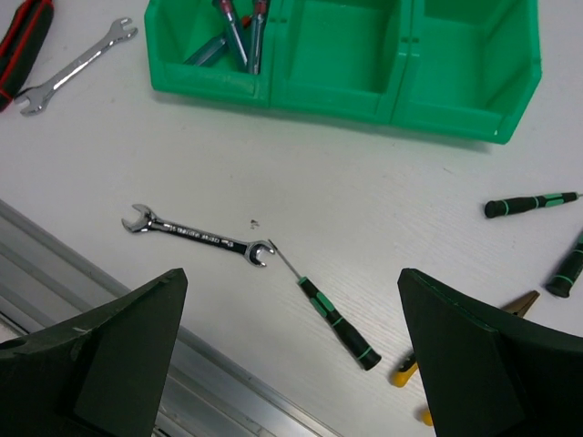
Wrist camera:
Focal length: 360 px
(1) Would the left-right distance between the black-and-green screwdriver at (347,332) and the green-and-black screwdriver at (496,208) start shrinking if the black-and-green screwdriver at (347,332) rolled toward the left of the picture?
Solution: no
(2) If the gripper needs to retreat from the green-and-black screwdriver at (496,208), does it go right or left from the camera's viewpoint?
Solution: left
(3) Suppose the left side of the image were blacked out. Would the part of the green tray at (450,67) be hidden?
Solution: no
